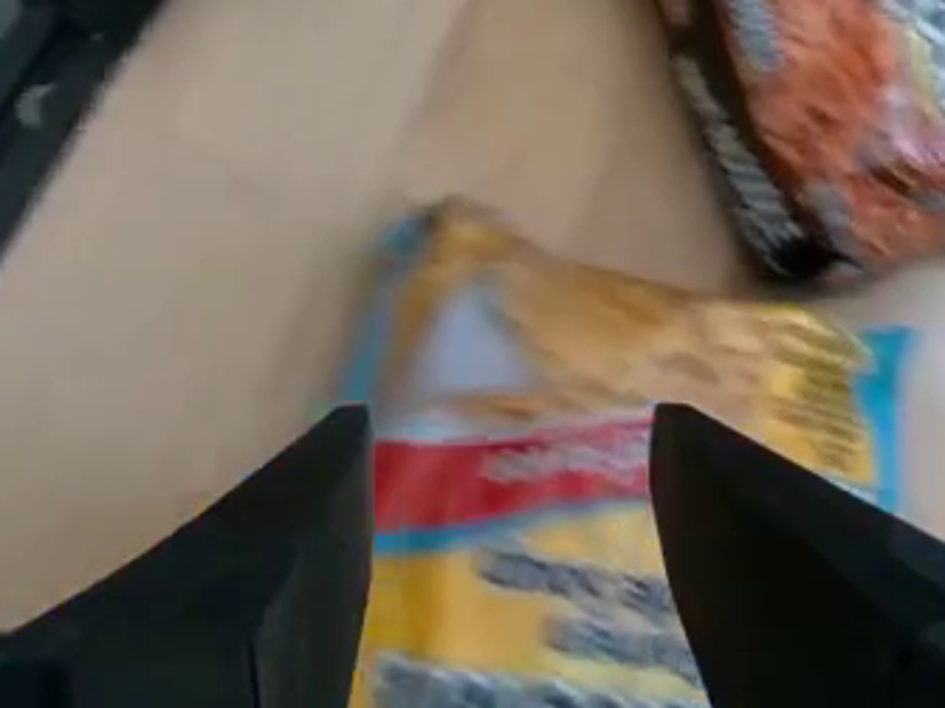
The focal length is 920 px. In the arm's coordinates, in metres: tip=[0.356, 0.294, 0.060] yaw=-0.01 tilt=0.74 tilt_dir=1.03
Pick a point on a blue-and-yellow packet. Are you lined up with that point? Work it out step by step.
Blue-and-yellow packet: pixel (599, 531)
Spot straight below the gripper: (399, 460)
Offset right in the image: about 0.038 m
Offset up in the image: about -0.011 m
Image right, in the arm's axes = (cos(yaw), sin(yaw)) = (cos(-0.01), sin(-0.01)) = (1.000, -0.010)
Image up, in the arm's axes = (-sin(yaw), cos(yaw)) = (0.010, 1.000)
Move = offset right * image right + offset up * image up = 0.038 * (1.000, -0.010) + (-0.011) * (0.010, 1.000) = (0.038, -0.011) m
Goal = tip + move = (0.356, 0.294) + (0.038, -0.011) = (0.394, 0.283) m
Length of the move = sqrt(0.038^2 + (-0.011)^2) = 0.040 m
Lined up (within 0.02 m)? 0.040 >= 0.02, so no
